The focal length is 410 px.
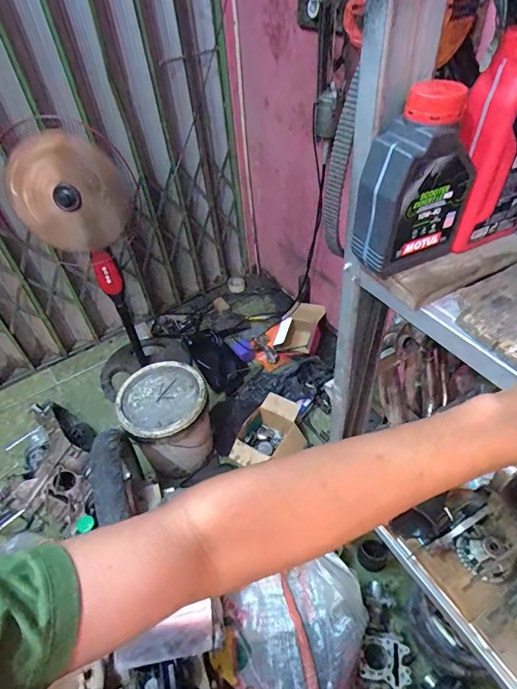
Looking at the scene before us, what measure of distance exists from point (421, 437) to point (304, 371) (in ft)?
4.35

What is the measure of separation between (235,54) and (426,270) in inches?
53.63

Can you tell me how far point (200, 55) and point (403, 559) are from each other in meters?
1.64

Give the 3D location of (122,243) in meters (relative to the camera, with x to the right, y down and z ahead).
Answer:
(-0.484, -0.361, 1.467)

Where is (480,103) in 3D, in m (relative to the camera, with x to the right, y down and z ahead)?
(0.225, -0.244, 0.417)

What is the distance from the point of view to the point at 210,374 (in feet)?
5.95

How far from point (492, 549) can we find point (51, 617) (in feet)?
2.71

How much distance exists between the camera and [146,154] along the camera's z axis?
1.58m

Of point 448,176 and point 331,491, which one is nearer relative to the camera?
point 331,491

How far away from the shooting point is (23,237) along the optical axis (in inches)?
55.64

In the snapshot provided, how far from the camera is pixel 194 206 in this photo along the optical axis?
184.8 cm

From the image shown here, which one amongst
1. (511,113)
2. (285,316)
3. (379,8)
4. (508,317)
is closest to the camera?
(379,8)

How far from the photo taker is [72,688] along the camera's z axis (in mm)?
1060

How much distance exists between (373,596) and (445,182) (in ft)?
3.56

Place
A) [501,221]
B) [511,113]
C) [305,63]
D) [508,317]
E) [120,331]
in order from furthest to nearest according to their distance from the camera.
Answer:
[120,331] → [305,63] → [501,221] → [508,317] → [511,113]

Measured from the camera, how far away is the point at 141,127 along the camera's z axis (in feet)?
4.95

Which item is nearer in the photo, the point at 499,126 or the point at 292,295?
the point at 499,126

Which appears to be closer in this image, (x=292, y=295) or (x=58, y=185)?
(x=58, y=185)

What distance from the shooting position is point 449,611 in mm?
768

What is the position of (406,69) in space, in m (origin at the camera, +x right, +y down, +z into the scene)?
(0.160, -0.297, 0.444)

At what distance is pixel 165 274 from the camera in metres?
2.02

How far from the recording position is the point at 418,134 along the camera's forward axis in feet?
1.29

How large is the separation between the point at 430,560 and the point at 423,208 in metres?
0.70
